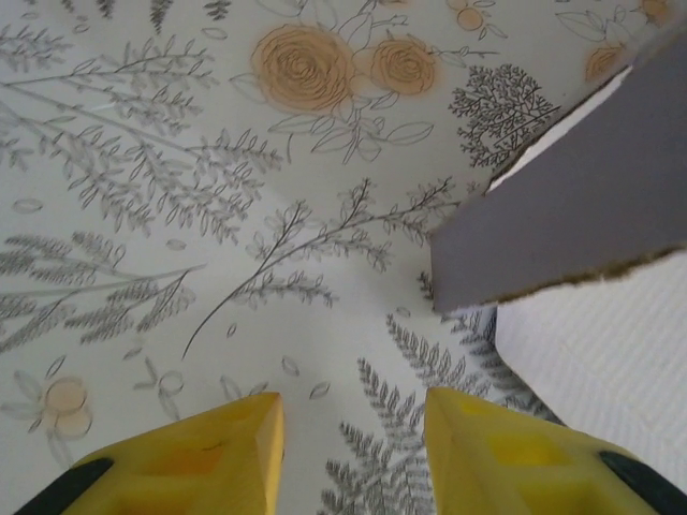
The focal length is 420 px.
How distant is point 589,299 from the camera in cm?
16.1

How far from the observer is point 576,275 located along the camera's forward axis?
77 millimetres

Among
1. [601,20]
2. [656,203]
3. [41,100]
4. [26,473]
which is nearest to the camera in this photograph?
[656,203]

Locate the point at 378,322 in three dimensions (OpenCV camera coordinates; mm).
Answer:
(11, 22, 144)

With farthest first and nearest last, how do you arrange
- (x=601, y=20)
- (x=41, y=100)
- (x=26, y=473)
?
(x=601, y=20) > (x=41, y=100) > (x=26, y=473)

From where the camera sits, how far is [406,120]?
16.5cm

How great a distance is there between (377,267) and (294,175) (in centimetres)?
4.5

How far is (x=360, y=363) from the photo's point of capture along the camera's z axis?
0.140 meters

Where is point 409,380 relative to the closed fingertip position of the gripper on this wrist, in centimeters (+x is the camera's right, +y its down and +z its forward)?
(1.9, 0.7, 4.8)

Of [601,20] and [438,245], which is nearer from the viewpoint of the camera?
[438,245]

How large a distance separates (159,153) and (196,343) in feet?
0.219

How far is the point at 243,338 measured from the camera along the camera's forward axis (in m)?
0.135

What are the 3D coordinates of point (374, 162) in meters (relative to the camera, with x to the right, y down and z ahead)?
(0.010, -0.036, 0.158)

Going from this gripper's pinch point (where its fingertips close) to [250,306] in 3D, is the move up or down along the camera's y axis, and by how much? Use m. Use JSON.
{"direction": "up", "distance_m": 0.019}

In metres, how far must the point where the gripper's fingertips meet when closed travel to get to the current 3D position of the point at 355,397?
0.045

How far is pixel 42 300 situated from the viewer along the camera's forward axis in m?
0.127

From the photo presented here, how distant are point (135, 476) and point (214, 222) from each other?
3.70 inches

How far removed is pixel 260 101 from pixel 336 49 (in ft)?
0.130

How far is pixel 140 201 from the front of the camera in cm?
13.9

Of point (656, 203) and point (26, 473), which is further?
point (26, 473)

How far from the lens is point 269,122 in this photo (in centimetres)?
15.5

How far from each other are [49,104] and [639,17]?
10.28 inches

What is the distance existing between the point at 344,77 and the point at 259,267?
0.273 feet

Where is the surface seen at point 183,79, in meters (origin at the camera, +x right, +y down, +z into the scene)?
(-0.060, -0.065, 0.152)

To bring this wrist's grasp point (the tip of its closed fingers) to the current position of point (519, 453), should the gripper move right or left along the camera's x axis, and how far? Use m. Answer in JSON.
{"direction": "right", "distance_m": 0.028}

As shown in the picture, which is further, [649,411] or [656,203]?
[649,411]

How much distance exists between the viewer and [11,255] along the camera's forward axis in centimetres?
12.8
